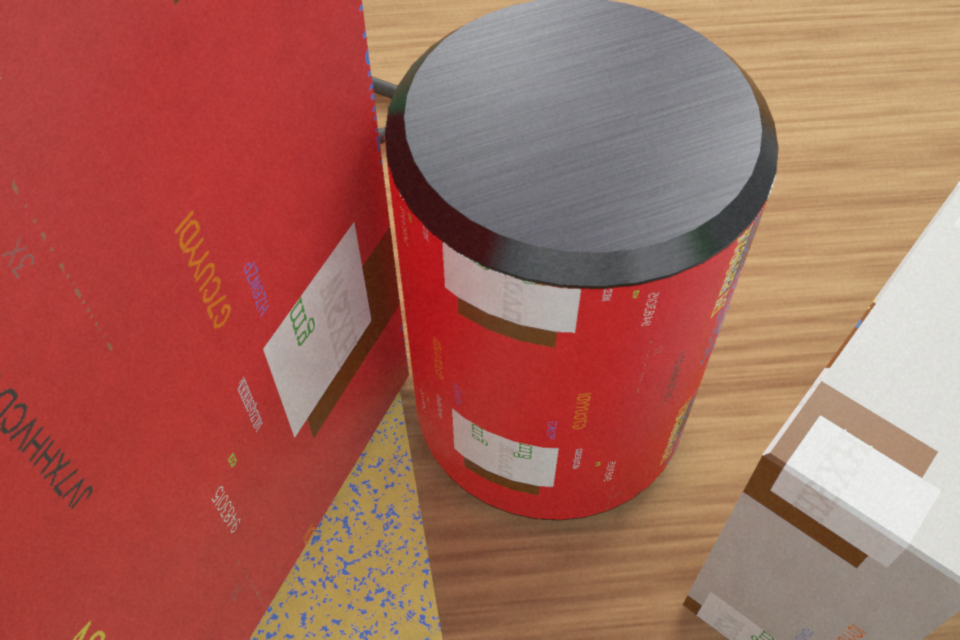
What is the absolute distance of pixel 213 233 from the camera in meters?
0.153

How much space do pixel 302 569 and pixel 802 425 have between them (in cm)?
13.2

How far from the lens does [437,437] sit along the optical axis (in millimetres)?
243

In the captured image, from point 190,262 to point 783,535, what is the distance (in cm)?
11.8

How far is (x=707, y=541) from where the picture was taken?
24.9 cm

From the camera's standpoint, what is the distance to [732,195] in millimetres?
169

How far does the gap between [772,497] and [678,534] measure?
0.250ft

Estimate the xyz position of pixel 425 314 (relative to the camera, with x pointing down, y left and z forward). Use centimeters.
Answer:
(-0.1, 1.1, 19.9)

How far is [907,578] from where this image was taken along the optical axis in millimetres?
166

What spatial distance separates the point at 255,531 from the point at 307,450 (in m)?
0.022

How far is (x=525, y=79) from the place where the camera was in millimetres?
186

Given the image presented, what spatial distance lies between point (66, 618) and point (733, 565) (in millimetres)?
130

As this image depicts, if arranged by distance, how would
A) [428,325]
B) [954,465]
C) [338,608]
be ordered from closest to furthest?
1. [954,465]
2. [428,325]
3. [338,608]

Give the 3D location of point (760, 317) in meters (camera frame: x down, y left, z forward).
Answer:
(-0.001, -0.083, 0.288)

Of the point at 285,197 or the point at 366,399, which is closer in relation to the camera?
the point at 285,197

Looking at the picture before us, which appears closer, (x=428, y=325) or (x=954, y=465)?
(x=954, y=465)

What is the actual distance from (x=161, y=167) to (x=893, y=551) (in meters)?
0.132

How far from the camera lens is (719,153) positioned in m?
0.175

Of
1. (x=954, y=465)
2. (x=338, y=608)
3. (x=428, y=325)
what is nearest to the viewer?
(x=954, y=465)

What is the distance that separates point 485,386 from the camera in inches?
7.90

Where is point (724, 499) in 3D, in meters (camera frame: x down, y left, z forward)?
(0.047, -0.064, 0.256)

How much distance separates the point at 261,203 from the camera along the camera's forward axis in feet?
0.534

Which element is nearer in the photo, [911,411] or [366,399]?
[911,411]
